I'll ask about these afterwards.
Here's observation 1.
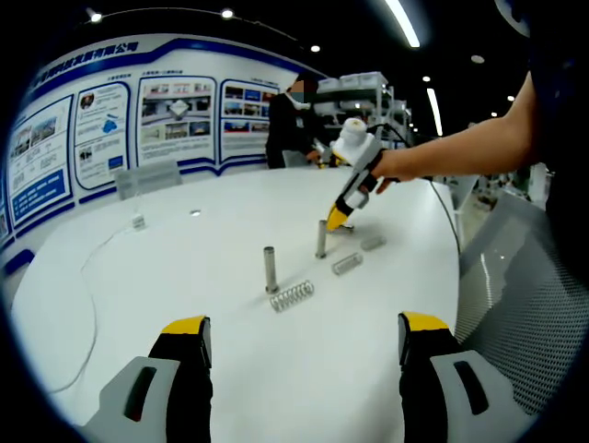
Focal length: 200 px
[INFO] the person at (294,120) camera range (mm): 1424
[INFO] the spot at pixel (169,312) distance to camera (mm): 172
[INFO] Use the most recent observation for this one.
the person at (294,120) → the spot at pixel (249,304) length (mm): 1546
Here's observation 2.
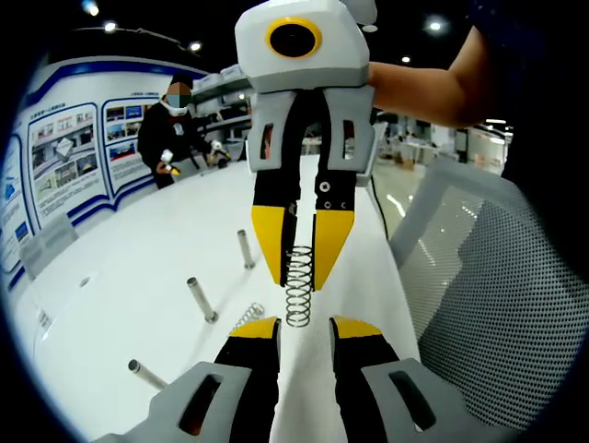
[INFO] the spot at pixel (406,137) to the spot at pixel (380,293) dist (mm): 5528
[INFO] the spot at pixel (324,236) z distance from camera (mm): 102
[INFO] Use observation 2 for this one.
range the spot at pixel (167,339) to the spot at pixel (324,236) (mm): 210
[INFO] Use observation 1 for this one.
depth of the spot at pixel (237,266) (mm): 271
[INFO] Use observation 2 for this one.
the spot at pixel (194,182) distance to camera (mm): 995
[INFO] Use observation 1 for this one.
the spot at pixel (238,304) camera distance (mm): 201
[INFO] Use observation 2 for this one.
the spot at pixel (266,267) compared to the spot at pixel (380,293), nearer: spot at pixel (380,293)
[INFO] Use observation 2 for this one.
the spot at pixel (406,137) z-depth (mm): 4297
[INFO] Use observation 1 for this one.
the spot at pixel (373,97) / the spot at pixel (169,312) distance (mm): 3212
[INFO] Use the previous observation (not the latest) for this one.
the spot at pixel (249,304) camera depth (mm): 203
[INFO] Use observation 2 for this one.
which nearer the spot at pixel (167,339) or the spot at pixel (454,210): spot at pixel (167,339)
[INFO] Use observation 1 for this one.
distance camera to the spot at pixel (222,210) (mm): 502
